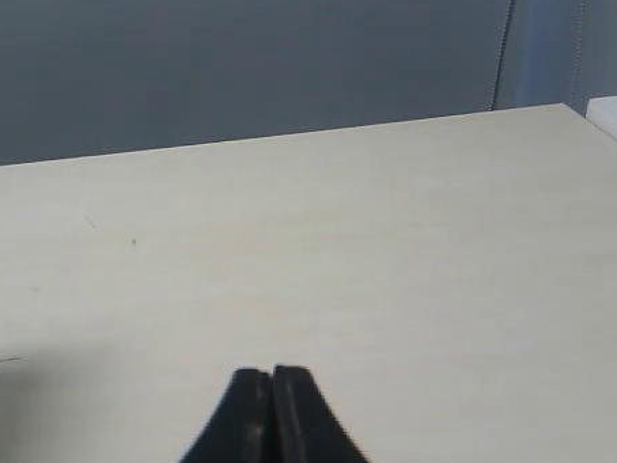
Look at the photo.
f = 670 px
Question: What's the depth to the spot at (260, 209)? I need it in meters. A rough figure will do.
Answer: Looks like 0.56 m.

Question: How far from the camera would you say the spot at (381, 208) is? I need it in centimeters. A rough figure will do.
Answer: About 55 cm from the camera.

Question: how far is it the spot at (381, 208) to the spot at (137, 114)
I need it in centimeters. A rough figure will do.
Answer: Straight line: 46 cm.

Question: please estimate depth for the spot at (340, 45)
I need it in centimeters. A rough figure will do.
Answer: It's roughly 90 cm from the lens.

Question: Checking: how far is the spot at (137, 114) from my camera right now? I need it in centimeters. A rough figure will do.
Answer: Its depth is about 89 cm.

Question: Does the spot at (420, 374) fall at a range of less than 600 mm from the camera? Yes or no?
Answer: yes

